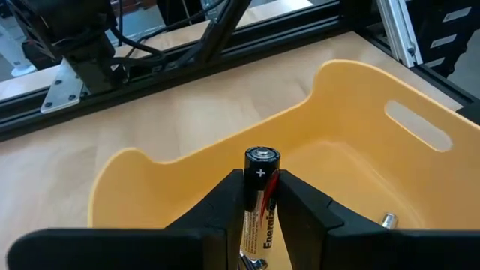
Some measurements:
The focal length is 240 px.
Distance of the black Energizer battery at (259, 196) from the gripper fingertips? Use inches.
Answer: 0.6 inches.
